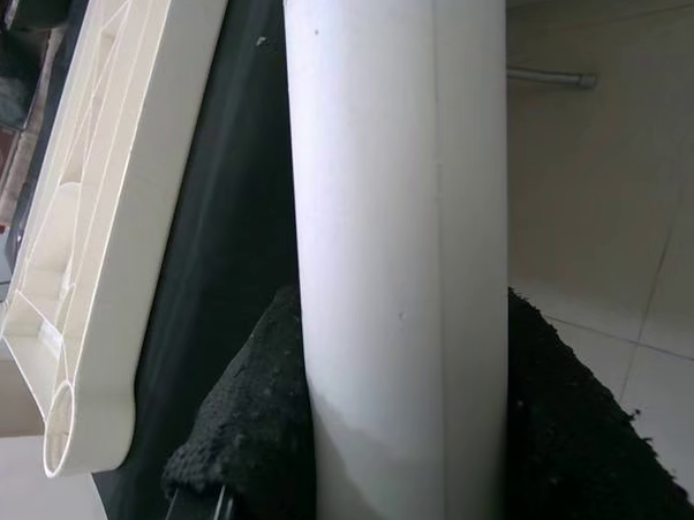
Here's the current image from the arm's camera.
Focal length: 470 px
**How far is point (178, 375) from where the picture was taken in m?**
0.235

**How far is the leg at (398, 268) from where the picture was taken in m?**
0.058

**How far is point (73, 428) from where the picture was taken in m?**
0.231

